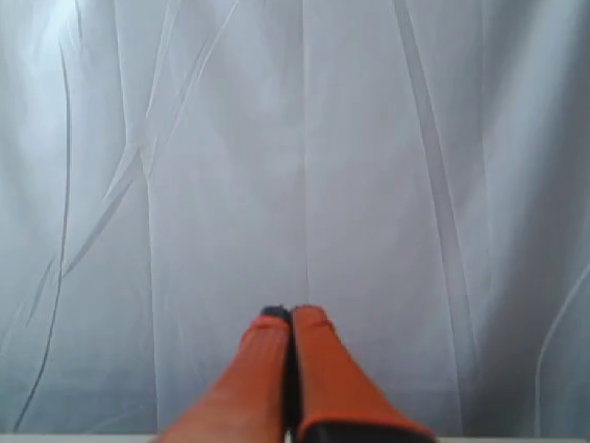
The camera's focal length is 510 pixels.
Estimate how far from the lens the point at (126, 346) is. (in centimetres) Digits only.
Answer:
84.8
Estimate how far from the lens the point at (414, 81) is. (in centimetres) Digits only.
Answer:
75.8
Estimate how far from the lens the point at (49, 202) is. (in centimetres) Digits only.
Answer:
82.6
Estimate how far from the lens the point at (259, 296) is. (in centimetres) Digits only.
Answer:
82.2
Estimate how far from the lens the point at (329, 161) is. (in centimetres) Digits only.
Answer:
78.5
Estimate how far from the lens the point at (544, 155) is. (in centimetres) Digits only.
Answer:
75.8
